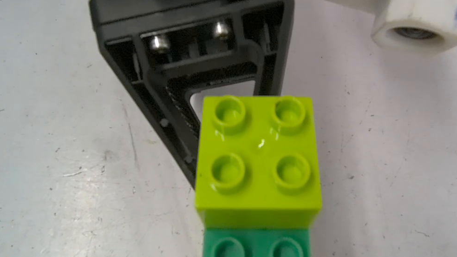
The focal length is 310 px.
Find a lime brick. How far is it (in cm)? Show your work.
Location: (258, 160)
Edge pixels: (258, 96), (258, 227)
Span in the image = 227 - 96 = 131 px
Actual span ≈ 3.4 cm
Distance from the camera = focal length * actual span / span in the image = 310 * 3.4 / 131 = 8.0 cm
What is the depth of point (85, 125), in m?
0.182
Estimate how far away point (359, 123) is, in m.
0.207
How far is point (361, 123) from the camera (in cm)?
20.7
